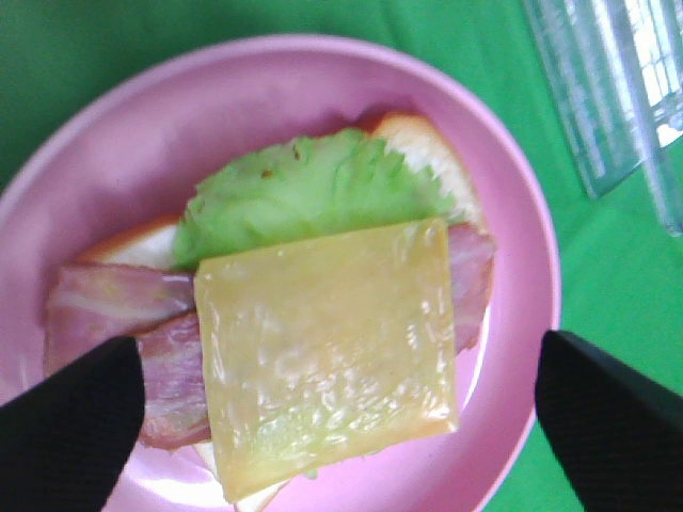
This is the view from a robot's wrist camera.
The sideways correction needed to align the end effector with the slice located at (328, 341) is 3 mm left.
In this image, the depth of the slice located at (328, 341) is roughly 175 mm.
